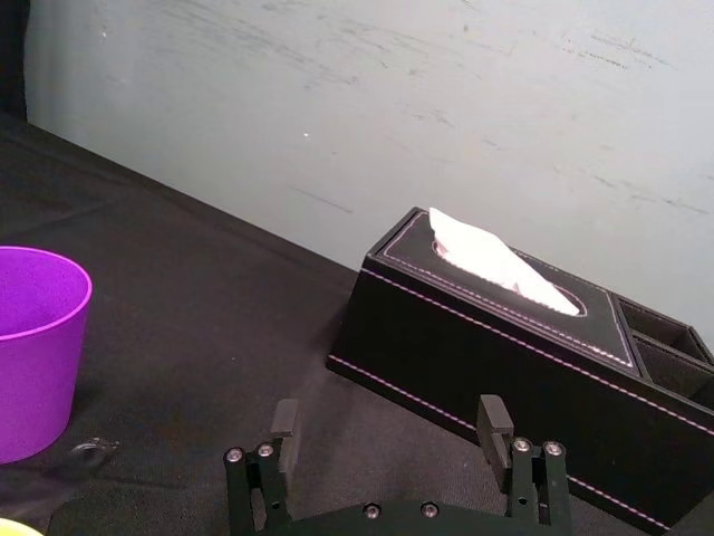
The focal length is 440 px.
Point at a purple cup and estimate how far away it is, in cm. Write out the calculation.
Position in the image: (46, 289)
Edges: (46, 251), (46, 447)
Span in the image = 447 - 251 = 196 px
Physical span ≈ 9.1 cm
Depth = focal length · physical span / span in the image = 440 · 9.1 / 196 = 20.4 cm
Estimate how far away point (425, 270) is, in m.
0.272
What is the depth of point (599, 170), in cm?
56.3
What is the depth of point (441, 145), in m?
0.617
